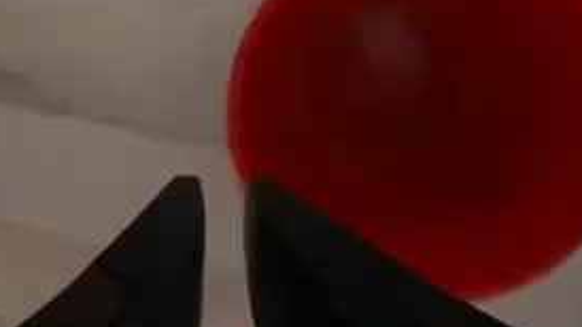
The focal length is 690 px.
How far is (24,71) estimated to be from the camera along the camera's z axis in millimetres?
247

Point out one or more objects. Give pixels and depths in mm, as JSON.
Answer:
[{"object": "red mug", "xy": [438, 100], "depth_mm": 238}]

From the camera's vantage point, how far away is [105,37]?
0.244m

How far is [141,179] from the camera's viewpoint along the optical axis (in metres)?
0.255

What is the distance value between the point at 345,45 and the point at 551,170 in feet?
0.249

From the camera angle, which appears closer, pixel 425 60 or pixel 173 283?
pixel 173 283

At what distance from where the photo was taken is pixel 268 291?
0.306 feet

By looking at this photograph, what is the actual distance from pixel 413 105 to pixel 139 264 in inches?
6.99

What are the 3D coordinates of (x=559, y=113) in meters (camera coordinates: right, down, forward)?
(0.065, -0.013, 0.185)

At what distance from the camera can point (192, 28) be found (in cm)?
24.4

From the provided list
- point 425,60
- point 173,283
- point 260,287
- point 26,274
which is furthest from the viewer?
point 26,274

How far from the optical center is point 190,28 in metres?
0.244

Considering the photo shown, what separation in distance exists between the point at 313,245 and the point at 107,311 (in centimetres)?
2.8

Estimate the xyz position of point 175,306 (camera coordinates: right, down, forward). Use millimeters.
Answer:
(-11, 14, 66)

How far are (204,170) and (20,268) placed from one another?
0.275 feet

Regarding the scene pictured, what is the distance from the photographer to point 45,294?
26.3 centimetres

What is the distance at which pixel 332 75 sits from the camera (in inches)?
9.21

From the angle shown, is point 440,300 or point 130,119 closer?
point 440,300
